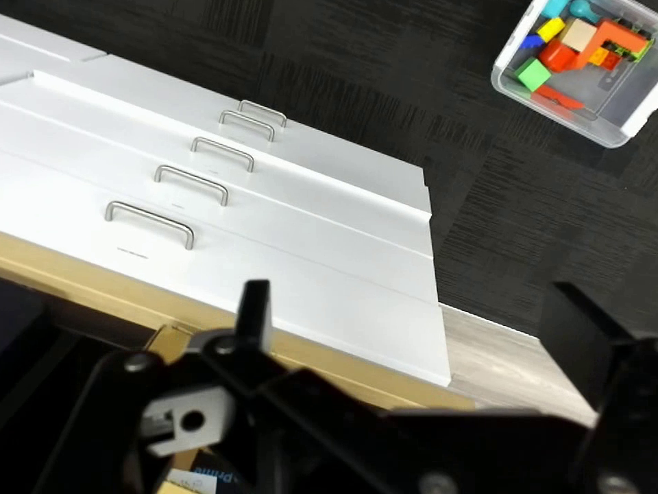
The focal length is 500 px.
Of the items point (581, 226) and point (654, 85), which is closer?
point (654, 85)

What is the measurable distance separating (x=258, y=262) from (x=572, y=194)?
99.7 centimetres

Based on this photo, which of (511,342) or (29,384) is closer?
(29,384)

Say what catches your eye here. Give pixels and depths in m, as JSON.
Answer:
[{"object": "dark floor", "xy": [352, 95], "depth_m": 1.268}]

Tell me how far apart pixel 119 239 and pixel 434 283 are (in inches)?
17.23

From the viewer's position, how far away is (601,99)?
1195 millimetres

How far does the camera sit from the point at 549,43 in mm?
1134

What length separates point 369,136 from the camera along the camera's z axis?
1314 millimetres

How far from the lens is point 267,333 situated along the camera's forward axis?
0.14 m

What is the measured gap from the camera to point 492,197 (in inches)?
53.04

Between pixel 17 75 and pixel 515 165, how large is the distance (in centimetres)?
112.0

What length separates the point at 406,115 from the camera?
127.5 centimetres

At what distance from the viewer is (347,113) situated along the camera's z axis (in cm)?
129.2

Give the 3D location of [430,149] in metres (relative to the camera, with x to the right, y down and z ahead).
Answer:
(0.262, -0.252, 1.307)

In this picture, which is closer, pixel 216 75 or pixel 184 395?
pixel 184 395

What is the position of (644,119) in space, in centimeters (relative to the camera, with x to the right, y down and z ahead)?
(67.3, -27.3, 109.7)

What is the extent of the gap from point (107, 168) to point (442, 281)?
1028 millimetres

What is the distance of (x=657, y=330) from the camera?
57.56 inches
